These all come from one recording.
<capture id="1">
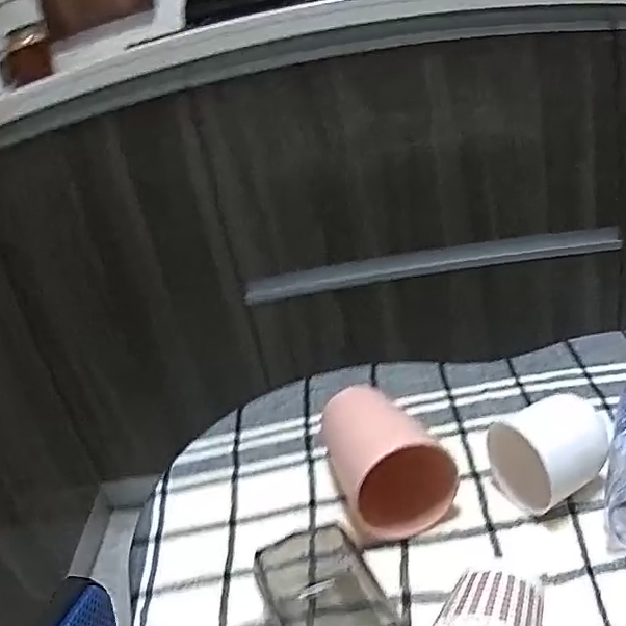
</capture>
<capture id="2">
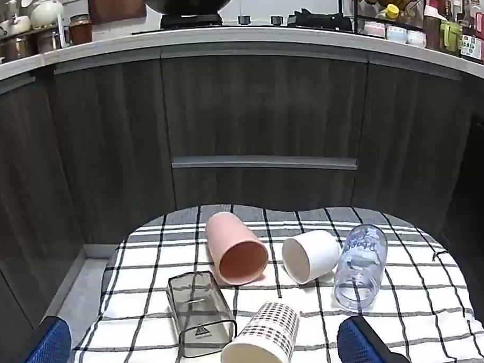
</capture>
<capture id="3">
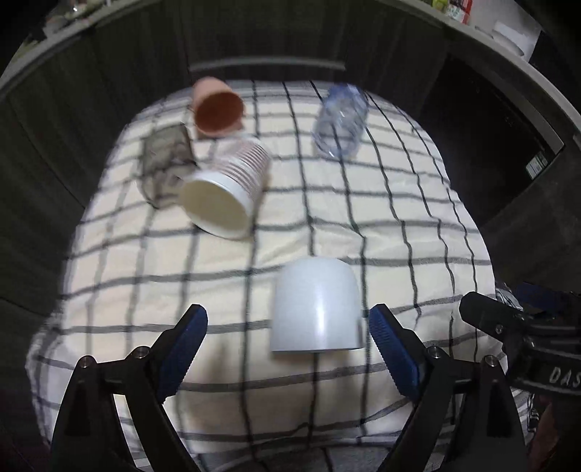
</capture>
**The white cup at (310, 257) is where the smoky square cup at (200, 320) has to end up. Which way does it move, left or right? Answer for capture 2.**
right

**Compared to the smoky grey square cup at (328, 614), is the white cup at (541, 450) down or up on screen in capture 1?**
up

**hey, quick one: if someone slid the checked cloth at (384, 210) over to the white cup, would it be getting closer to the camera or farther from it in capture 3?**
closer

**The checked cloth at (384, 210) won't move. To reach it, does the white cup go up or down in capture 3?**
up

